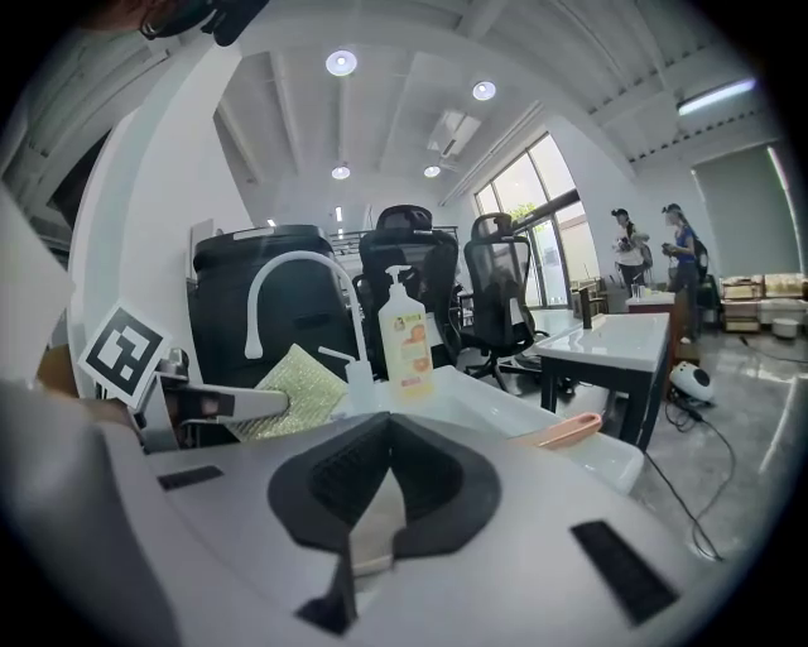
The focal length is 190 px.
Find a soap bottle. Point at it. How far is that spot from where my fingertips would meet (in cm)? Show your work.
Where the fingertips would meet: at (385, 411), depth ≈ 10.7 cm
Soap bottle: at (402, 317), depth ≈ 39.0 cm
Forward = object depth − fingertip depth = 39.0 − 10.7 = 28.3 cm
Right of the fingertips ≈ 1.7 cm
Down from the fingertips ≈ -6.2 cm
Distance = √(forward² + right² + down²) = √(28.3² + 1.7² + (-6.2)²) = 29.0 cm
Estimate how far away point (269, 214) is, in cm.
396.3
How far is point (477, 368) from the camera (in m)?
1.466
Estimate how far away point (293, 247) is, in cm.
55.2
